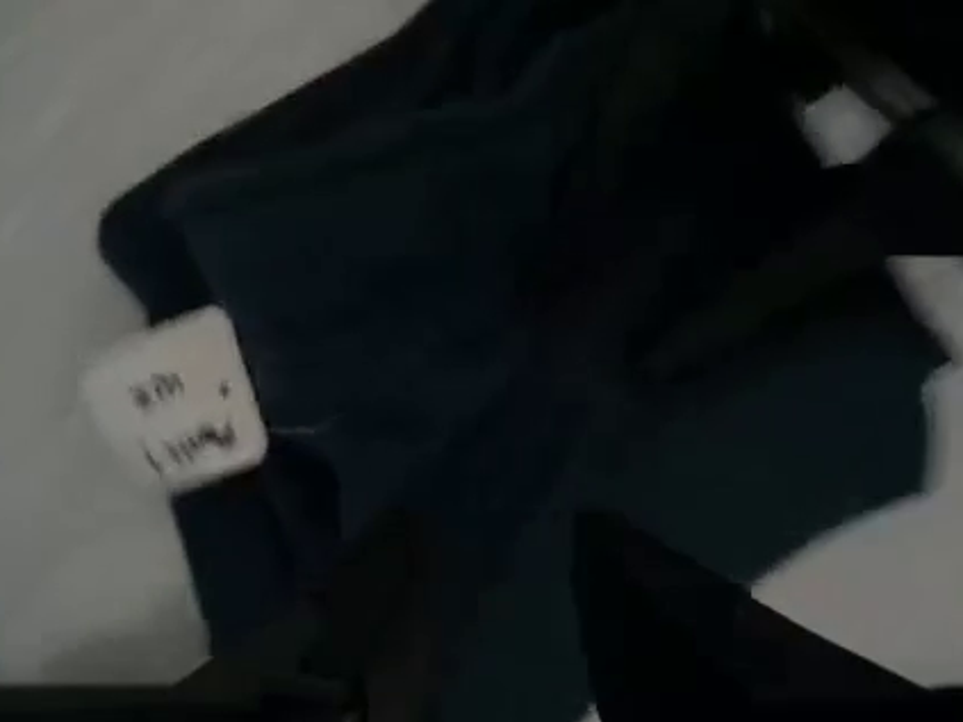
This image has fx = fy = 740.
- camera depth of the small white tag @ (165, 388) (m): 0.192
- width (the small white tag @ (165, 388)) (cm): 4.0
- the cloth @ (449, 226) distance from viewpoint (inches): 7.8
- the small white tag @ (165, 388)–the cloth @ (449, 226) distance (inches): 3.4
